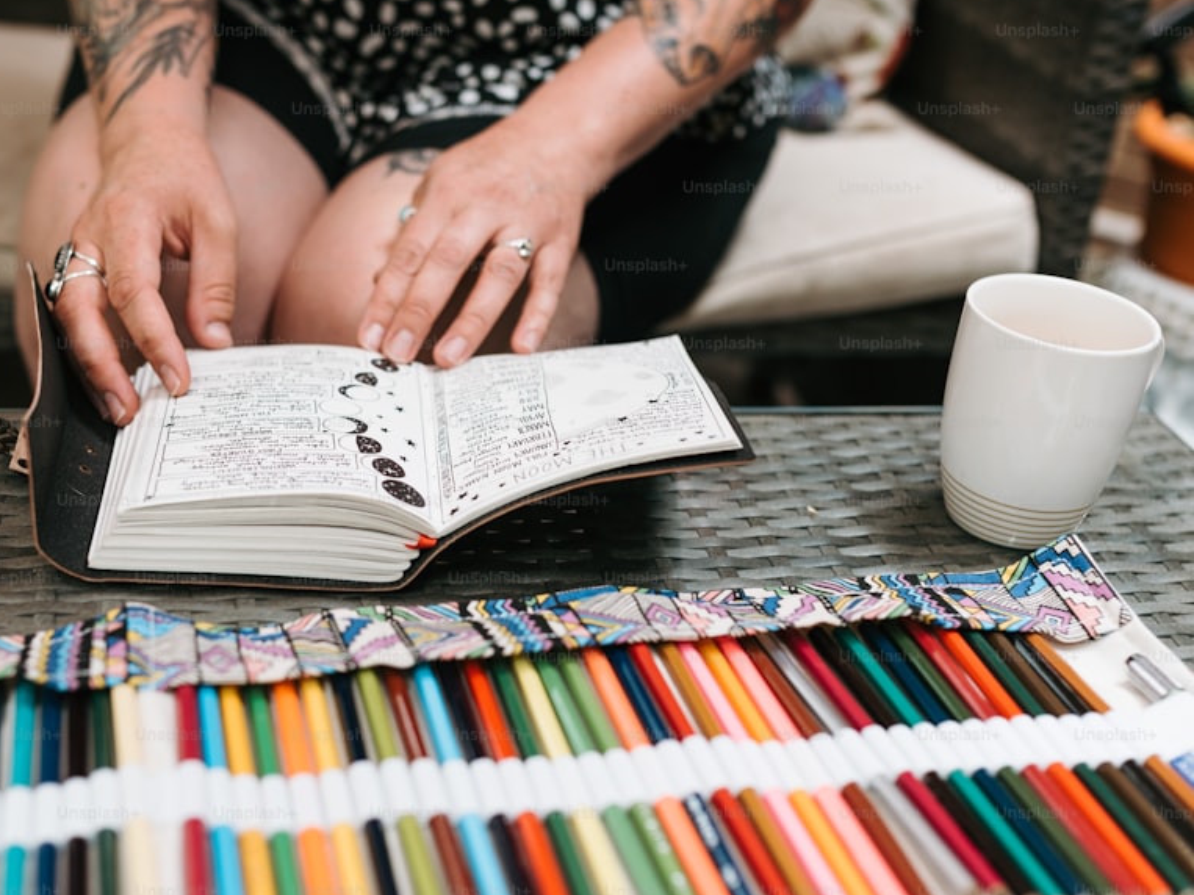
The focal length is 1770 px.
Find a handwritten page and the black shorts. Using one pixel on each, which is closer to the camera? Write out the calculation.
Handwritten page: pixel (284, 427), depth ≈ 78.9 cm
Black shorts: pixel (617, 224), depth ≈ 104.2 cm
Comparison: 78.9 < 104.2
Closer to the camera: handwritten page
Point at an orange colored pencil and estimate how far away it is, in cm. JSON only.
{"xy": [670, 811], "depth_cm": 66.5}
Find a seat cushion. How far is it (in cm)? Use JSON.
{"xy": [867, 226], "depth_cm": 117.5}
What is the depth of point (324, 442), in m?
0.782
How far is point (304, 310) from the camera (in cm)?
96.4
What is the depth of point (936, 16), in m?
1.377
